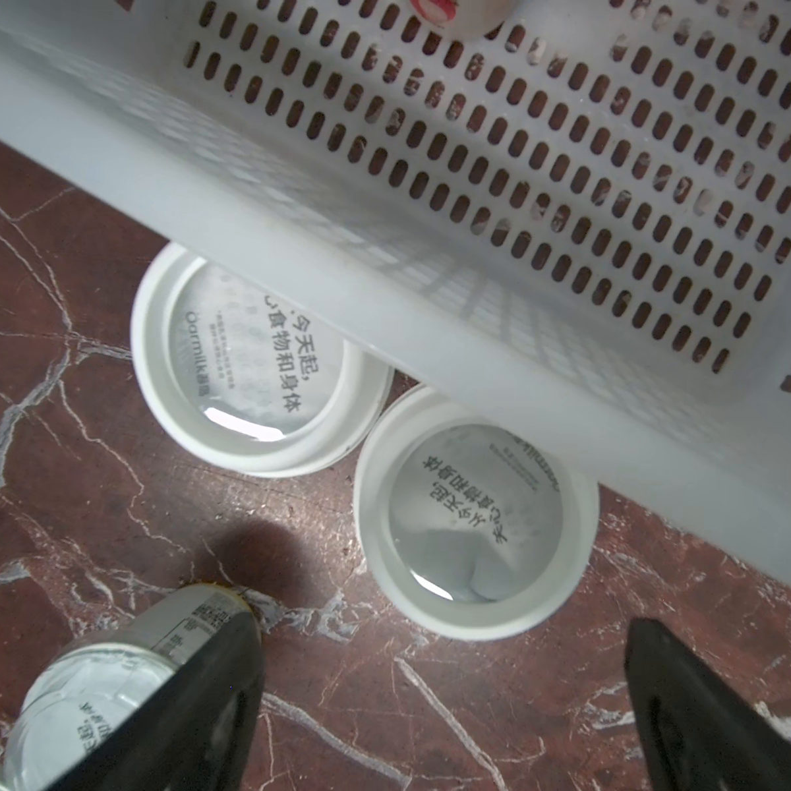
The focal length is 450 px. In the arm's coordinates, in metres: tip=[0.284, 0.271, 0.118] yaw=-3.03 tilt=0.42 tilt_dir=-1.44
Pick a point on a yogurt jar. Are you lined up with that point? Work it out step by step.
Yogurt jar: at (260, 388)
Where the gripper would land: (443, 581)
Gap right in the image ≈ -0.055 m
Gap up in the image ≈ 0.048 m
Image right, in the arm's axes = (cos(yaw), sin(yaw)) = (cos(-3.03), sin(-3.03)) = (-0.994, -0.111)
Image up, in the arm's axes = (-sin(yaw), cos(yaw)) = (0.111, -0.994)
Move = gap right × image right + gap up × image up = -0.055 × (-0.994, -0.111) + 0.048 × (0.111, -0.994) = (0.060, -0.042) m
New position = tip + move = (0.284, 0.271) + (0.060, -0.042) = (0.344, 0.229) m
Distance to move = √(0.060² + (-0.042)²) = 0.073 m
Lined up (within 0.02 m)? 0.073 ≥ 0.02, so no
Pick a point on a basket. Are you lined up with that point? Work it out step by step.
Basket: at (708, 234)
Where the gripper would land: (443, 581)
Gap right in the image ≈ 0.106 m
Gap up in the image ≈ 0.106 m
Image right, in the arm's axes = (cos(yaw), sin(yaw)) = (cos(-3.03), sin(-3.03)) = (-0.994, -0.111)
Image up, in the arm's axes = (-sin(yaw), cos(yaw)) = (0.111, -0.994)
Move = gap right × image right + gap up × image up = 0.106 × (-0.994, -0.111) + 0.106 × (0.111, -0.994) = (-0.094, -0.117) m
New position = tip + move = (0.284, 0.271) + (-0.094, -0.117) = (0.190, 0.154) m
Distance to move = √((-0.094)² + (-0.117)²) = 0.150 m
Lined up (within 0.02 m)? 0.150 ≥ 0.02, so no
